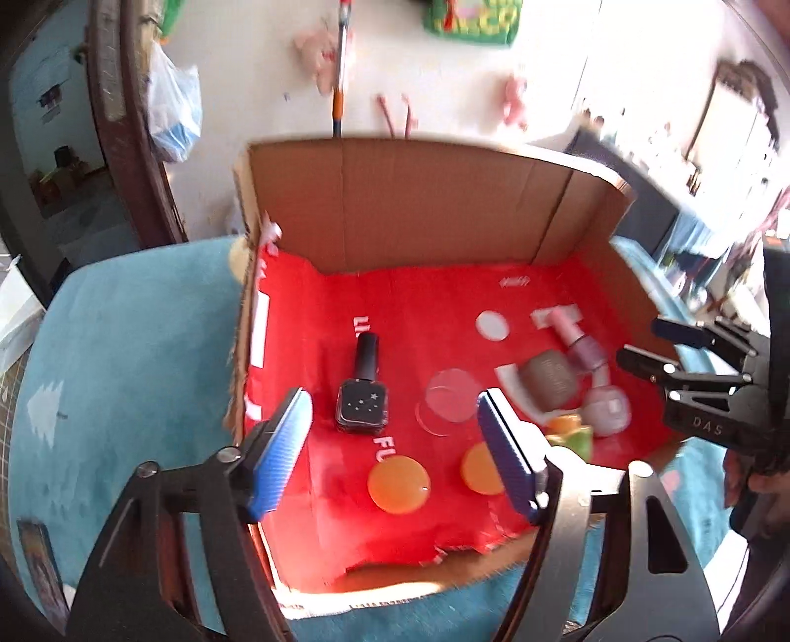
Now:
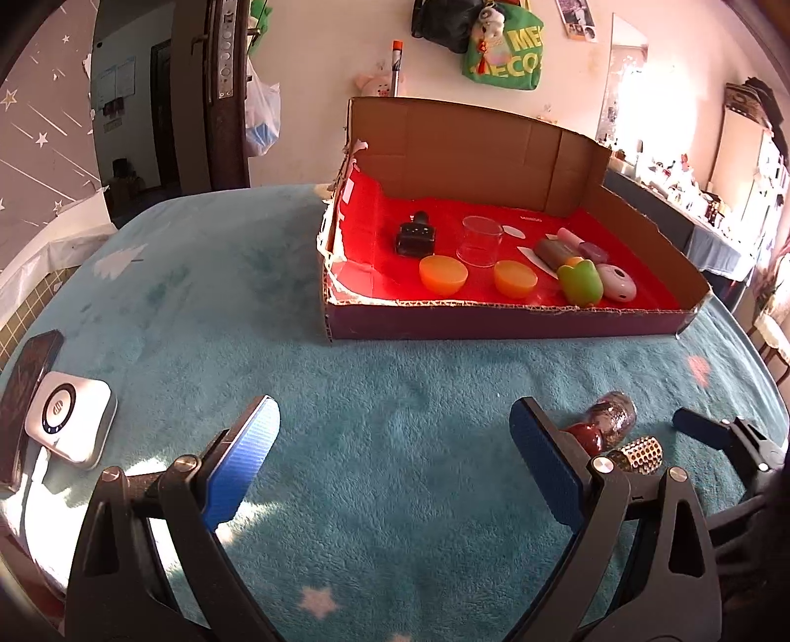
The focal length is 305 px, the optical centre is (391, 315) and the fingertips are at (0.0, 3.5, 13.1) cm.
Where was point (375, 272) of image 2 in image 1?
[316, 504]
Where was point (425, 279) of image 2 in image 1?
[377, 506]
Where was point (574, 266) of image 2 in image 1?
[563, 438]
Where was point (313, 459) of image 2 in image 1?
out of view
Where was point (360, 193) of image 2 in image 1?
[279, 314]
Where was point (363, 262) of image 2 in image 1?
[299, 492]
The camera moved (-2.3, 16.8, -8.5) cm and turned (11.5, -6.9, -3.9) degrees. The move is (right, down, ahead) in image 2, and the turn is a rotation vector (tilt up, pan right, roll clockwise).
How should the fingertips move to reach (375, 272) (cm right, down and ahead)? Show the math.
Same point in image 1: (316, 504)
Lens distortion: too large to triangulate
Estimated depth ≈ 21.9 cm
Right of the camera = (x − centre x) × depth / focal length = (375 − 391) × 21.9 / 305 = -1.1 cm
Down from the camera = (y − centre y) × depth / focal length = (272 − 315) × 21.9 / 305 = -3.1 cm
Offset = (right, down, depth) − fingertips = (-1.1, -3.1, 21.9) − (0.0, 3.5, 13.1) = (-1.1, -6.6, 8.8) cm
If I closed now, would that point be between the fingertips? no
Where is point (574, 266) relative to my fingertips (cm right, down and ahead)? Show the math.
Same point in image 1: (563, 438)
Lens distortion: too large to triangulate
Estimated depth ≈ 22.3 cm
Right of the camera ≈ 15.5 cm
Down from the camera ≈ -4.2 cm
Offset = (right, down, depth) − fingertips = (15.5, -4.2, 22.3) − (0.0, 3.5, 13.1) = (15.5, -7.7, 9.2) cm
If I closed now, would that point be between the fingertips? no
